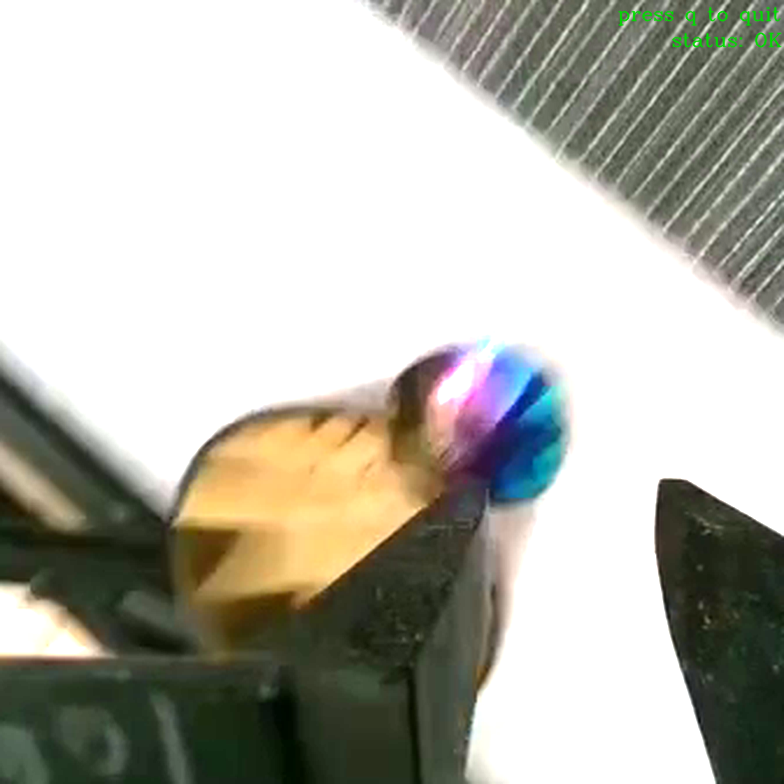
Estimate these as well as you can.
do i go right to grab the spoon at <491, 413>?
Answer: No
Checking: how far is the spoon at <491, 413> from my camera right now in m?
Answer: Relative to the camera, the spoon at <491, 413> sits at a depth of 0.281 m.
